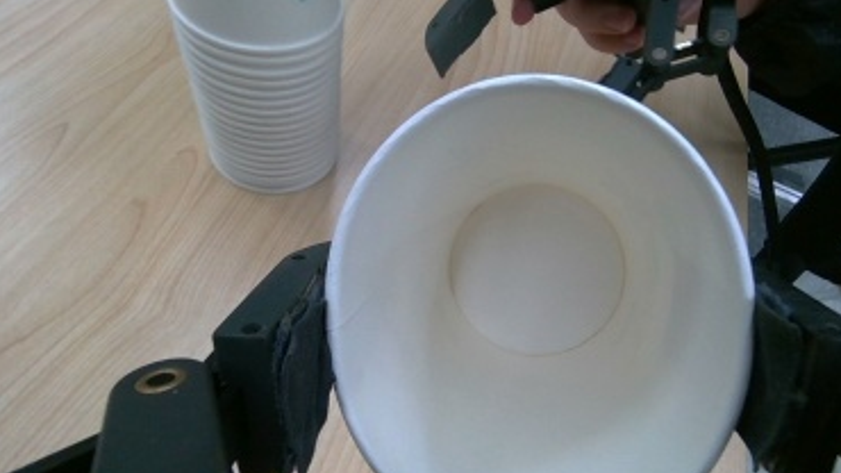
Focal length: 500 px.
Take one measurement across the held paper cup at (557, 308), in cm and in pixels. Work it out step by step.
Real size ≈ 7.1 cm
Endpoints: (330, 308), (751, 308)
Size in the image = 751 − 330 = 421 px
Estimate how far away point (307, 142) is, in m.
0.257
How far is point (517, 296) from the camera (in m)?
0.135
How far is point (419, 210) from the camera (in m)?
0.102
